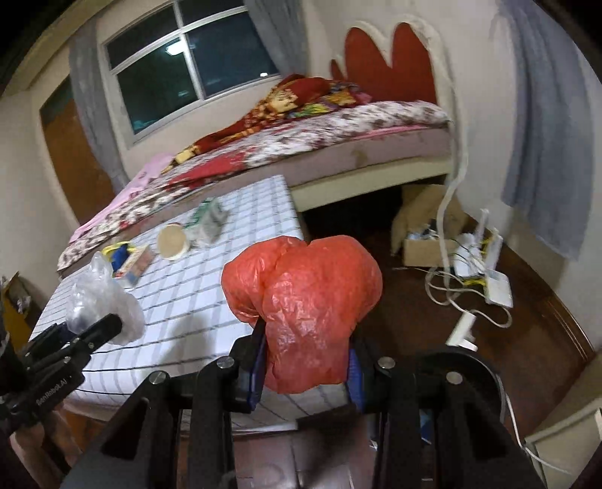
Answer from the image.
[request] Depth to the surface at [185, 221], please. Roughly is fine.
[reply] About 57 centimetres.
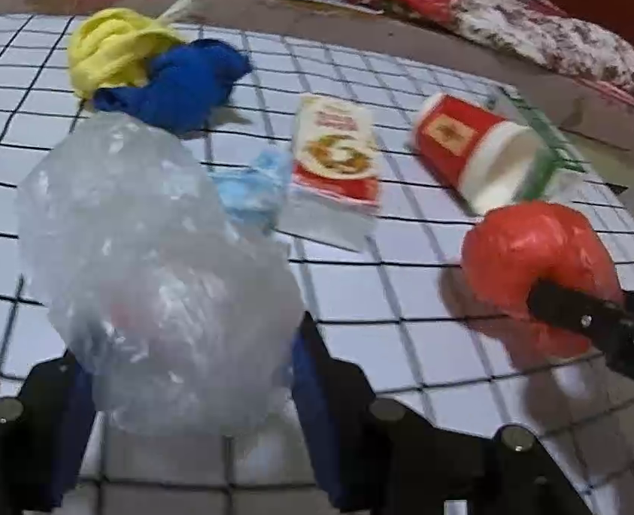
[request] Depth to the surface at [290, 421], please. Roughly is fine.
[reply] About 18 centimetres.
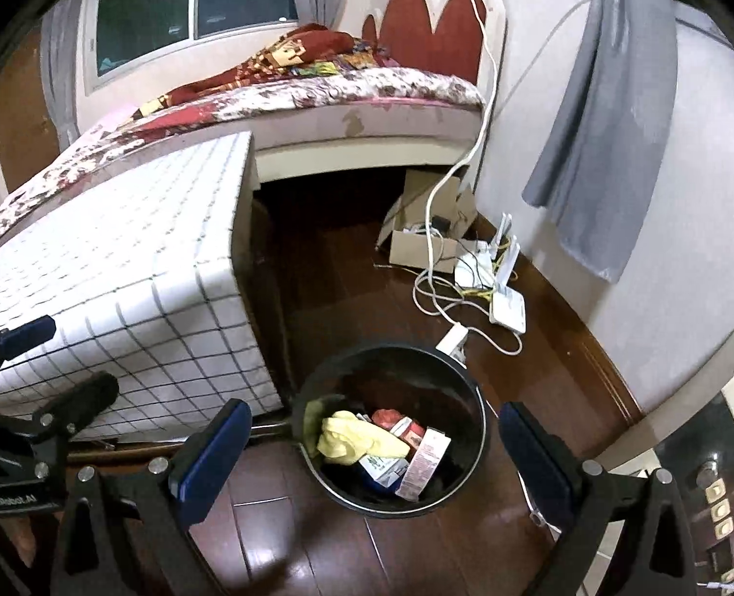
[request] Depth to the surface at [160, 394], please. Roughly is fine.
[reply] About 30 centimetres.
